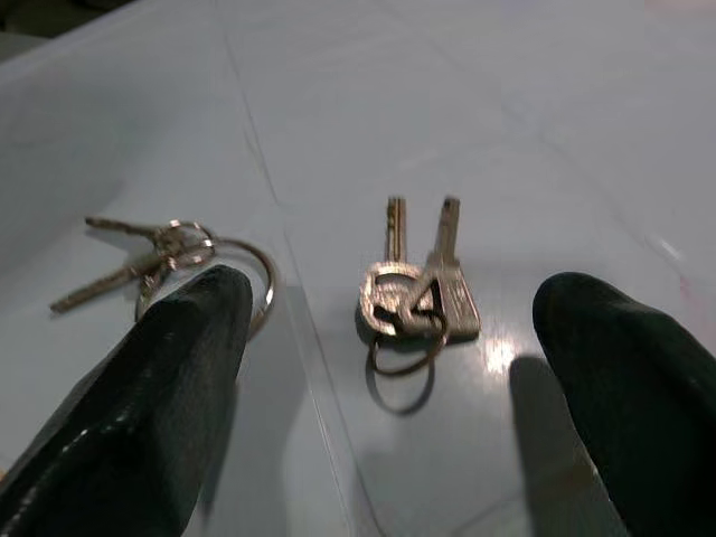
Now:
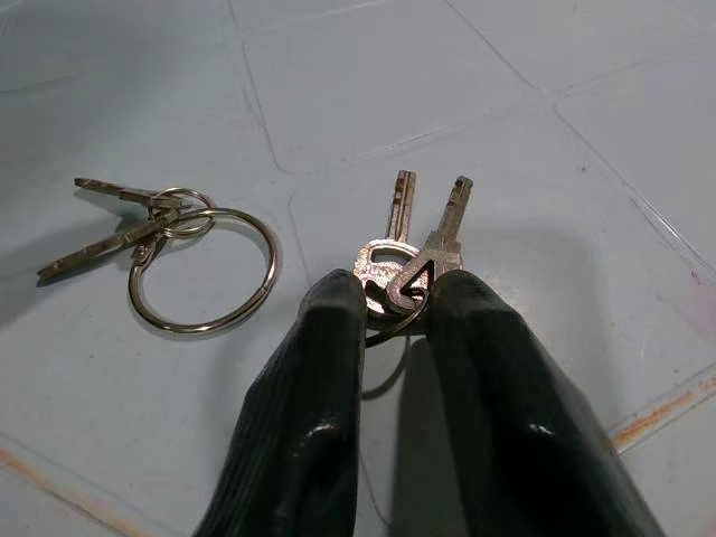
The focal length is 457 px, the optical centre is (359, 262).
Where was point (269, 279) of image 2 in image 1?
[268, 303]
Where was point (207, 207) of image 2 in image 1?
[209, 239]
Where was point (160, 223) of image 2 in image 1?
[165, 255]
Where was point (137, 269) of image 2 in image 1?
[143, 299]
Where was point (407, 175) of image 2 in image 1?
[397, 201]
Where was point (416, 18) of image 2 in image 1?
[402, 59]
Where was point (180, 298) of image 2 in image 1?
hidden
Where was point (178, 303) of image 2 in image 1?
hidden
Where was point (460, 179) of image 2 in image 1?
[447, 200]
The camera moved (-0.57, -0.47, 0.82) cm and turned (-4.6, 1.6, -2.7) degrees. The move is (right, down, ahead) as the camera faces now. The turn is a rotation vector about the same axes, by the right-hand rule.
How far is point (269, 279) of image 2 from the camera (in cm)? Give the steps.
Match in image 1: (268, 303)
Lens distortion: small
Corrected for the turn = (268, 303) rotated by (4.6, -1.6, 2.7) degrees = (254, 262)
Parallax in y = 262 - 279 = -17 px
Pixels from centre = 262 - 262 = 0 px
Depth = (focal length * move down - pixels from centre * move ahead) / parallax = (457 * (-0.47) - 0 * 0.82) / (-17) = (-214.79 - 0) / (-17) = -214.79 / (-17) = 12.6 cm
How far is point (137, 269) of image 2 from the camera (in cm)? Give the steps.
Match in image 1: (143, 299)
Lens distortion: small
Corrected for the turn = (143, 299) rotated by (4.6, -1.6, 2.7) degrees = (127, 252)
Parallax in y = 252 - 269 = -17 px
Pixels from centre = 252 - 262 = -10 px
Depth = (focal length * move down - pixels from centre * move ahead) / parallax = (457 * (-0.47) - (-10) * 0.82) / (-17) = (-214.79 - (-8.2)) / (-17) = -206.59 / (-17) = 12.2 cm
